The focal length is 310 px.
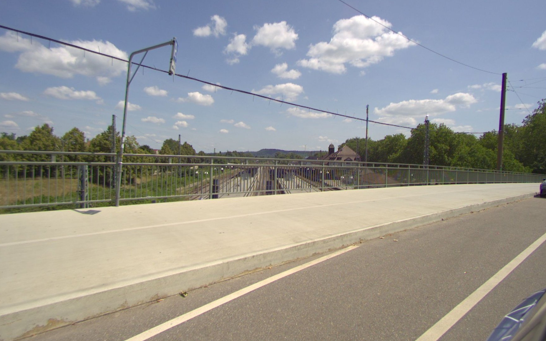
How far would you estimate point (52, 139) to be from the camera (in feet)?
221

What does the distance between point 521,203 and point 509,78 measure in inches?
1052

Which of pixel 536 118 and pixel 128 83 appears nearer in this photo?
pixel 128 83

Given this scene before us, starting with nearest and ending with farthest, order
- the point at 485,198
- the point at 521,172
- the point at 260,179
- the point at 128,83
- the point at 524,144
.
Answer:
the point at 128,83 → the point at 260,179 → the point at 485,198 → the point at 521,172 → the point at 524,144

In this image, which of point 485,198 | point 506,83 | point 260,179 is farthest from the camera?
point 506,83

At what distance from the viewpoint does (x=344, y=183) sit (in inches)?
532

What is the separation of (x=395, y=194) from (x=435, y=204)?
2.49 meters

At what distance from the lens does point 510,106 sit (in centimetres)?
3328

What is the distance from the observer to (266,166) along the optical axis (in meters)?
10.5

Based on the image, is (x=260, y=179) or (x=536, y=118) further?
(x=536, y=118)

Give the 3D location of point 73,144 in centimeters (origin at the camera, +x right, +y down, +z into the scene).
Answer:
(-4904, -621, 7509)

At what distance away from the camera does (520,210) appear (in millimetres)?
11194

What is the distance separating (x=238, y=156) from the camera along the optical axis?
966 cm

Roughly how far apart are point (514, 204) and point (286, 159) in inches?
387

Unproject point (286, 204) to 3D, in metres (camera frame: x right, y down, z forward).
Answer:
(0.38, 0.91, 8.67)

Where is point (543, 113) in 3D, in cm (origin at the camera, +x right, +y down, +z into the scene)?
(5389, -1103, 6343)

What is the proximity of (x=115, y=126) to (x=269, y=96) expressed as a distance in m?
56.7

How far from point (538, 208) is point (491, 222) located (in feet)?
16.4

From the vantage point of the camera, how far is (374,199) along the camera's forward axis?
10693 millimetres

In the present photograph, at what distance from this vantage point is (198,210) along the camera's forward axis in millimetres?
7152

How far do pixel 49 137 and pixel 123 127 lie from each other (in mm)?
76313

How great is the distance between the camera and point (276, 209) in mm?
7799

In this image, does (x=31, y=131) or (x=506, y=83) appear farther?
(x=31, y=131)
